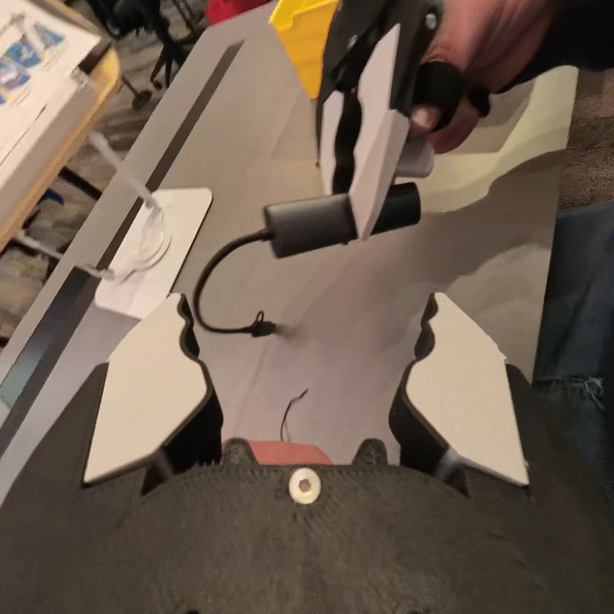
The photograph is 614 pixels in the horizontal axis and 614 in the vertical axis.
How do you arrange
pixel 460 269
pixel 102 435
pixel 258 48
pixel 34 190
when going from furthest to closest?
pixel 258 48 → pixel 34 190 → pixel 460 269 → pixel 102 435

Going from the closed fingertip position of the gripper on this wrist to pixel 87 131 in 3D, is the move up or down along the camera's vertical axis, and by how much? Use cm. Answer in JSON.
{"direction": "up", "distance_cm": 18.5}

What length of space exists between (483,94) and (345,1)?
111 mm

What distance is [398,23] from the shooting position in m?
0.12

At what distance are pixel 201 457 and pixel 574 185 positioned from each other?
1304 mm

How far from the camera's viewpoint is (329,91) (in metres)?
0.18

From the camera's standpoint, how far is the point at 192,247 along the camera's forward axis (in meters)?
0.38

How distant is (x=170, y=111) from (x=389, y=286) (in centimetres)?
65.2

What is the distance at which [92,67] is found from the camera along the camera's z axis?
0.28 meters

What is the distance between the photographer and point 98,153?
8.190 ft

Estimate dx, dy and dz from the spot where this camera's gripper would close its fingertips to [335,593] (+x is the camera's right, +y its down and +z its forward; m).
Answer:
(0.004, 0.052, -0.105)

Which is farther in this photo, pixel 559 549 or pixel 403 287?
pixel 403 287

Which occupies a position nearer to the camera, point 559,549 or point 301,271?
point 559,549

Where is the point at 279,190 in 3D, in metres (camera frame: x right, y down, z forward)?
(-0.037, -0.162, 0.356)

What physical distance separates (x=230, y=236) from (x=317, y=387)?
0.792 feet

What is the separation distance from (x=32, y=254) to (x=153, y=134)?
142.3 cm

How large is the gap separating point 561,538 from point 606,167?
4.394 feet

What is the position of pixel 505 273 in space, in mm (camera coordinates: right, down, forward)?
(168, -28, 219)

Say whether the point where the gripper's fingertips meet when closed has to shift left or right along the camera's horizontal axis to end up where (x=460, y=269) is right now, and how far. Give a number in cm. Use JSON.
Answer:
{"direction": "right", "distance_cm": 13.9}

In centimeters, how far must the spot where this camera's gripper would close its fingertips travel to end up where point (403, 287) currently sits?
13.9

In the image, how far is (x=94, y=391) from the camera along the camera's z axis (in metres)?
0.07

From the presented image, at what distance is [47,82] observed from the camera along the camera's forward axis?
0.26 metres

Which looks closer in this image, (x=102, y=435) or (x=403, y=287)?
(x=102, y=435)

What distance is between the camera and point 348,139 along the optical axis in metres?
0.17

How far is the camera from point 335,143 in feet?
0.55

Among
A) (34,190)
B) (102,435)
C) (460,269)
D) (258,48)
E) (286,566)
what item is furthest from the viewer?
(258,48)

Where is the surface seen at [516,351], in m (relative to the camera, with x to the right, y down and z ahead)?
(0.161, 0.034, 0.198)
